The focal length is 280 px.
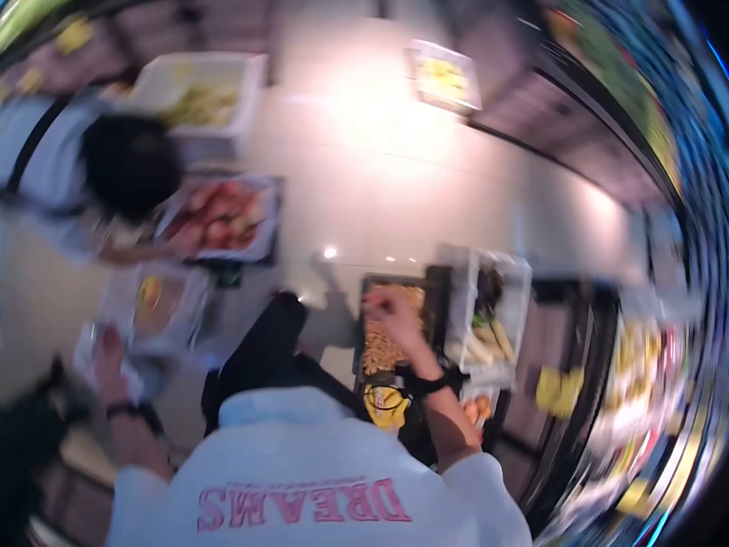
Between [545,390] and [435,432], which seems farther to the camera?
[545,390]

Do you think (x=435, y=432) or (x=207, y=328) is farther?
(x=207, y=328)

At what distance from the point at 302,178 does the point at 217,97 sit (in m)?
0.57

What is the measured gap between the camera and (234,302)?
114.8 centimetres

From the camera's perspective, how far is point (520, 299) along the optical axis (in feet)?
3.65

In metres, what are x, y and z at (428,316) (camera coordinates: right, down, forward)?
(0.315, 0.210, 1.350)

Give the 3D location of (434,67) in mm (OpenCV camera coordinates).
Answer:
(462, -1236, 1335)

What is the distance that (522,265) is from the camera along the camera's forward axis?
109.5 centimetres

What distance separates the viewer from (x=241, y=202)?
922 millimetres

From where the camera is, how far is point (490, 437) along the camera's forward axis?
1.11 m

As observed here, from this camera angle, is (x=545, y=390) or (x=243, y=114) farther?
(x=243, y=114)

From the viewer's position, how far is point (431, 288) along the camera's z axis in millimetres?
1355

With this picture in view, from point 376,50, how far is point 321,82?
417 mm

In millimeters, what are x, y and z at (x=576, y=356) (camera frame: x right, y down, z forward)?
(781, 311, 779)

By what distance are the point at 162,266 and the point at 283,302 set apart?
49.1cm

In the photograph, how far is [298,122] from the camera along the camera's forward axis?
1.21m

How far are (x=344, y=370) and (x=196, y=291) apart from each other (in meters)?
0.74

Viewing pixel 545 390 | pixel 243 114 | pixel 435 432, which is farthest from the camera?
pixel 243 114

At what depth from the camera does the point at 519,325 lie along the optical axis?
1.13 m

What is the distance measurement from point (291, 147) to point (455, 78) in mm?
1135

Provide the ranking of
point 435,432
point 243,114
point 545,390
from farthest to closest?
point 243,114 > point 545,390 > point 435,432

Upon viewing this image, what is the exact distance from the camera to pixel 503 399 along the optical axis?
1.10m

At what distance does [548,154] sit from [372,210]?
1.16 metres
